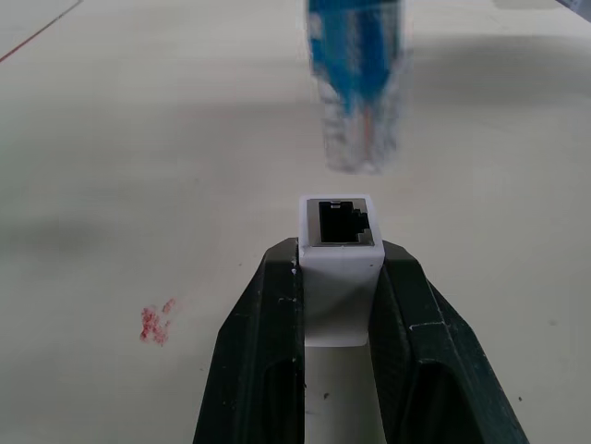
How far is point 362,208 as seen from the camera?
0.288ft

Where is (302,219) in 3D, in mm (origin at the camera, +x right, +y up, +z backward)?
(2, 1, -87)

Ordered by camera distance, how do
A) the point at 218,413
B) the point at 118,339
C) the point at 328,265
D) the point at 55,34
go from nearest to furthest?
the point at 218,413
the point at 328,265
the point at 118,339
the point at 55,34

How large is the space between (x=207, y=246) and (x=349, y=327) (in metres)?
0.058

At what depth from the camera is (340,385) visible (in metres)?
0.084

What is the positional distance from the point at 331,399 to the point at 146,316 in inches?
2.31

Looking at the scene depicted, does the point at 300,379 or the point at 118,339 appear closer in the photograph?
the point at 300,379

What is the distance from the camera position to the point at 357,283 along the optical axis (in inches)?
3.13

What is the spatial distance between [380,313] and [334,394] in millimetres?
23

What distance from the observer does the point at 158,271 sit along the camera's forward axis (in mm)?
117

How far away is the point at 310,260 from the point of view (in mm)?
77

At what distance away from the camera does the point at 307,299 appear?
3.24 inches

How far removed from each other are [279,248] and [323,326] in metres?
0.022

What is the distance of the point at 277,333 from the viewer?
0.062 meters

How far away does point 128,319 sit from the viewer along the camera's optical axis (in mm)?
106

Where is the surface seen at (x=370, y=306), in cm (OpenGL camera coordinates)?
(1.7, -1.9, -8.3)

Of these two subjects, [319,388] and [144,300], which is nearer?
[319,388]

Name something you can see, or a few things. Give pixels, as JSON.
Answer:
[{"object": "white coupler", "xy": [339, 242]}, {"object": "blue cable", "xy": [355, 111]}]
